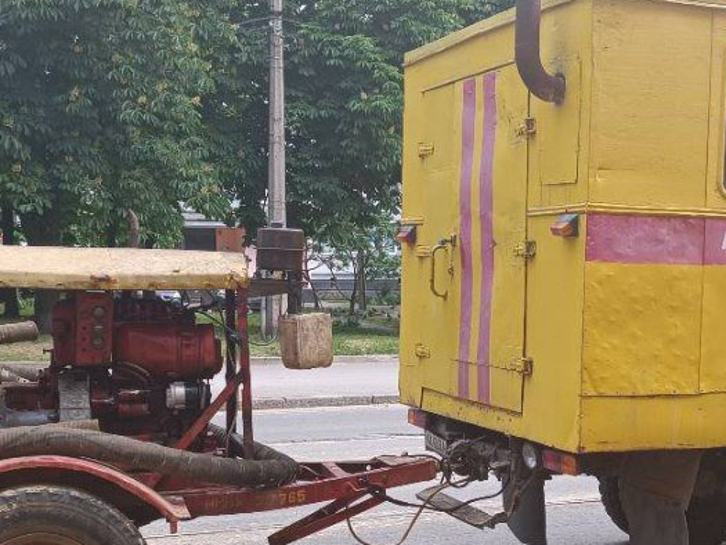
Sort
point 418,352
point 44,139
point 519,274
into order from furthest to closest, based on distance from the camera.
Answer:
1. point 44,139
2. point 418,352
3. point 519,274

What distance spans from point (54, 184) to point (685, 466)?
1813 centimetres

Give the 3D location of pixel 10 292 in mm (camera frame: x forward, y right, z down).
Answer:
(6483, -1666, 107)

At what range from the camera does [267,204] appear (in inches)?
986

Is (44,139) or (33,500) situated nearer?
(33,500)

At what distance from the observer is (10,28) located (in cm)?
2255

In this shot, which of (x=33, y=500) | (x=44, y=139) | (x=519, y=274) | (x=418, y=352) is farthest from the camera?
(x=44, y=139)

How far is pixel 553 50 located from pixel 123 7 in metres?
16.8

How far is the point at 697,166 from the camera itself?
21.4 ft

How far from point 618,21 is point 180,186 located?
18273mm

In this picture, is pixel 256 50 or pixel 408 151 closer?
pixel 408 151

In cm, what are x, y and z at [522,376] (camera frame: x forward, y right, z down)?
(679, 83, 54)

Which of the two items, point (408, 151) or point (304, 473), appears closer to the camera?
point (304, 473)

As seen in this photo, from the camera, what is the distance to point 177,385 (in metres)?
6.84

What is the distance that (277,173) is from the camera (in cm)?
2360

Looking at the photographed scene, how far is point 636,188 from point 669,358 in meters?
0.85

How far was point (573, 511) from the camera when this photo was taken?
9.99 metres

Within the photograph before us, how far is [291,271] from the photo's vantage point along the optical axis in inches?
262

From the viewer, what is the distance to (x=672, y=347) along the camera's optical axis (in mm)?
6438

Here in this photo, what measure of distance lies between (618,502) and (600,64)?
11.0ft

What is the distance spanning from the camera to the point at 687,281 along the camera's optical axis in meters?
6.47

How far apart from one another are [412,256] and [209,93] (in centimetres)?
1709

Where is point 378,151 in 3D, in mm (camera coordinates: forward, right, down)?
(26653, 335, -2376)
